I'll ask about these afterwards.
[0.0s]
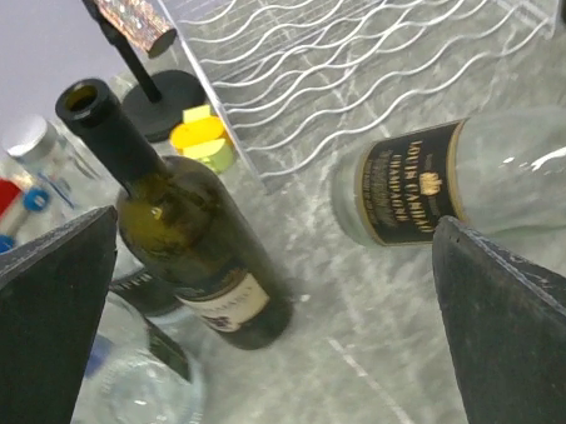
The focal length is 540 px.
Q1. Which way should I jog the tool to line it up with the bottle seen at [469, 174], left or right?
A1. Right.

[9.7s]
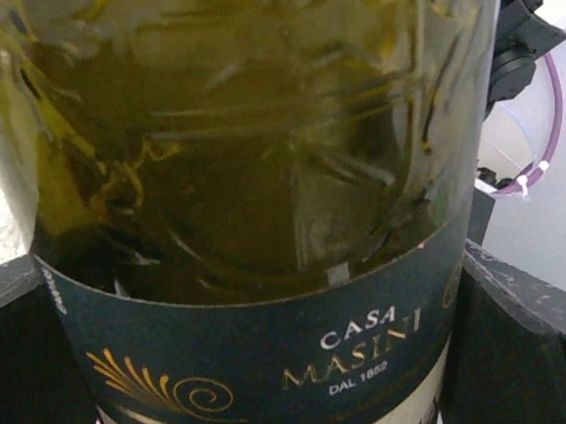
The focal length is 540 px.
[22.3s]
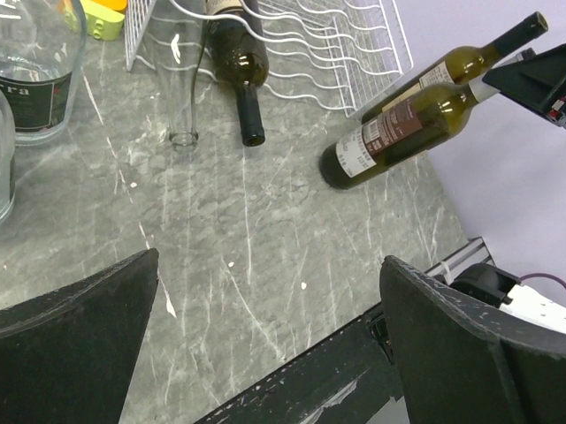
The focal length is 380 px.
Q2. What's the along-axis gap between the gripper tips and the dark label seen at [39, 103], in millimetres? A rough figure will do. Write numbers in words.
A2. One hundred eighty-five millimetres.

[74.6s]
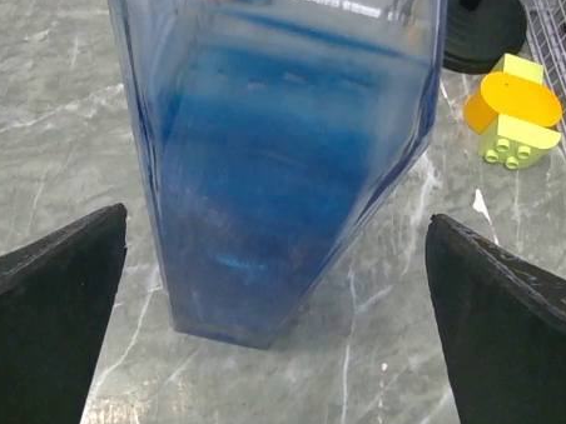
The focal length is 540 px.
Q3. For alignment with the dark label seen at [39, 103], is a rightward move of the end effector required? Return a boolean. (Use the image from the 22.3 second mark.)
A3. False

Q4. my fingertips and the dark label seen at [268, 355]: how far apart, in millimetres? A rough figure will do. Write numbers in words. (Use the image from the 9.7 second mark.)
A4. Seventy-seven millimetres.

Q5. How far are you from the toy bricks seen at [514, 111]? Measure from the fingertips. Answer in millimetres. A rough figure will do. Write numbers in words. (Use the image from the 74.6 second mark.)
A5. Two hundred ninety-three millimetres.

